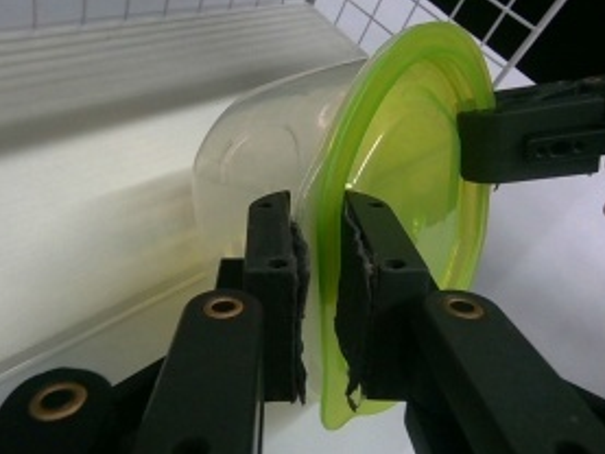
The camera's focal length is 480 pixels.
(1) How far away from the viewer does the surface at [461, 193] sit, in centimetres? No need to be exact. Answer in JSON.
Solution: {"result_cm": 18}
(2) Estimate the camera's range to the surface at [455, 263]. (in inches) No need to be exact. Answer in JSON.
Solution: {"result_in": 8}
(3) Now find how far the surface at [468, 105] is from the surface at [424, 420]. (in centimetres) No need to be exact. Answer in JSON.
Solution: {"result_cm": 12}
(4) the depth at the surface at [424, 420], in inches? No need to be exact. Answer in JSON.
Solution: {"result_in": 3}
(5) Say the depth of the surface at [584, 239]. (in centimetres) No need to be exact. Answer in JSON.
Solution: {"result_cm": 32}
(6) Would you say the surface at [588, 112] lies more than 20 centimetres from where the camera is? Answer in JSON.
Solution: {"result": false}
